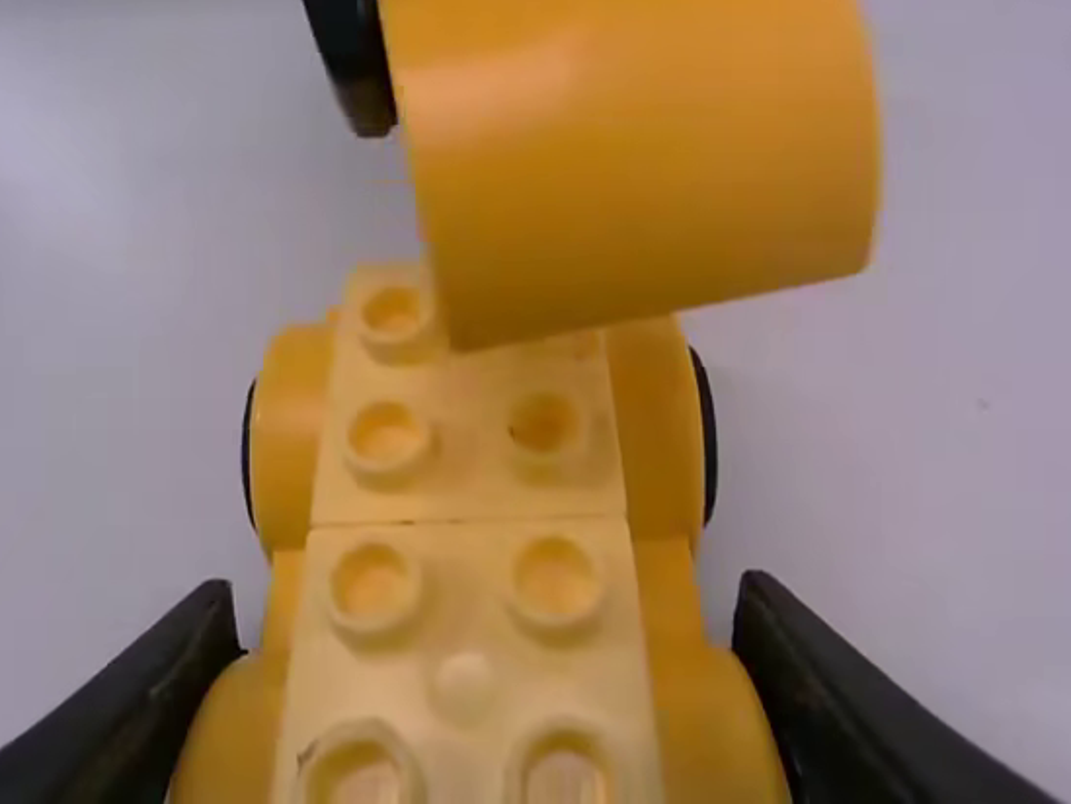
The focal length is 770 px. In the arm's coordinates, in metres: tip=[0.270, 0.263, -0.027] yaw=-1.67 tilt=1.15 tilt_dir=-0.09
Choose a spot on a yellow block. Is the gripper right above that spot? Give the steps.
Yellow block: pixel (627, 47)
Spot straight below the gripper: (489, 625)
Gap right in the image ≈ 0.012 m
Gap up in the image ≈ 0.014 m
Image right, in the arm's axes = (cos(yaw), sin(yaw)) = (cos(-1.67), sin(-1.67)) = (-0.099, -0.995)
Image up, in the arm's axes = (-sin(yaw), cos(yaw)) = (0.995, -0.099)
Move = gap right × image right + gap up × image up = 0.012 × (-0.099, -0.995) + 0.014 × (0.995, -0.099) = (0.013, -0.013) m
Goal = tip + move = (0.270, 0.263) + (0.013, -0.013) = (0.283, 0.250) m
Distance to move = √(0.013² + (-0.013)²) = 0.018 m
Lined up (within 0.02 m)? 0.018 < 0.02, so yes
